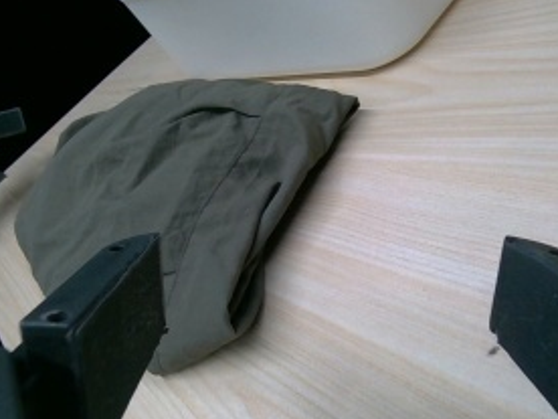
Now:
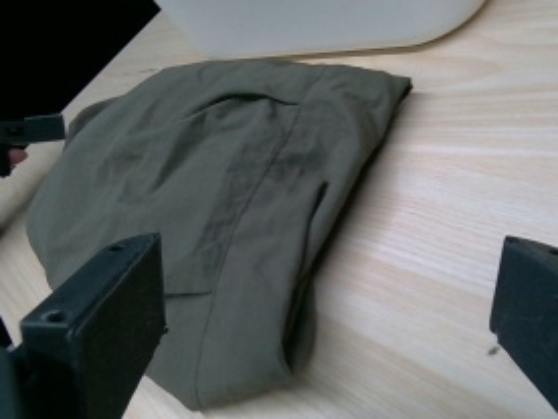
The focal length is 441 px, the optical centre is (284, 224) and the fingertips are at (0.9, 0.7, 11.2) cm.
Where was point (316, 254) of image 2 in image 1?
[265, 241]
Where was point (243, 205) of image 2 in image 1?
[206, 199]
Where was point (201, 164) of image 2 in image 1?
[173, 166]
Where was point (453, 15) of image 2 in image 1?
[400, 44]
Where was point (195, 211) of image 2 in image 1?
[165, 205]
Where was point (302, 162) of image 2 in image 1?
[260, 166]
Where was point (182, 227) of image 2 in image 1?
[153, 218]
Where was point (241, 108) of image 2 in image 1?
[211, 119]
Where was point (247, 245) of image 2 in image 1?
[207, 232]
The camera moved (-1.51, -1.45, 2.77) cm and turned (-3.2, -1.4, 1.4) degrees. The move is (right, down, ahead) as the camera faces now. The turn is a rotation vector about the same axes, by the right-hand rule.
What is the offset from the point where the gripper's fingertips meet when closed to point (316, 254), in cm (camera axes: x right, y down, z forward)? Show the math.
Same point in image 1: (265, 241)
Lens distortion: small
Corrected for the turn = (265, 241) rotated by (3.2, 1.4, -1.4) degrees = (276, 217)
Disparity in x = 276 - 316 = -40 px
Pixels from centre = 276 - 284 = -8 px
Depth = (focal length · move right - pixels from centre · move ahead) / disparity = (441 · (-1.51) - (-8) · 2.77) / (-40) = (-665.91 - (-22.16)) / (-40) = -643.75 / (-40) = 16.1 cm
Right of the camera = (x - centre x) · depth / focal length = (316 - 284) · 16.1 / 441 = 1.2 cm
Down from the camera = (y - centre y) · depth / focal length = (254 - 224) · 16.1 / 441 = 1.1 cm
From the fingertips = (right, down, depth) - fingertips = (1.2, 1.1, 16.1) - (0.9, 0.7, 11.2) = (0.3, 0.4, 4.9) cm
Between the fingers? no
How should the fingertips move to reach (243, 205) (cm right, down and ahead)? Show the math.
Same point in image 1: (206, 199)
Lens distortion: small
Corrected for the turn = (206, 199) rotated by (3.2, 1.4, -1.4) degrees = (216, 176)
Disparity in y = 176 - 205 = -29 px
Pixels from centre = 176 - 224 = -48 px
Depth = (focal length · move down - pixels from centre · move ahead) / disparity = (441 · (-1.45) - (-48) · 2.77) / (-29) = (-639.45 - (-132.96)) / (-29) = -506.49 / (-29) = 17.5 cm
Right of the camera = (x - centre x) · depth / focal length = (243 - 284) · 17.5 / 441 = -1.6 cm
Down from the camera = (y - centre y) · depth / focal length = (205 - 224) · 17.5 / 441 = -0.8 cm
From the fingertips = (right, down, depth) - fingertips = (-1.6, -0.8, 17.5) - (0.9, 0.7, 11.2) = (-2.5, -1.5, 6.3) cm
Between the fingers? no
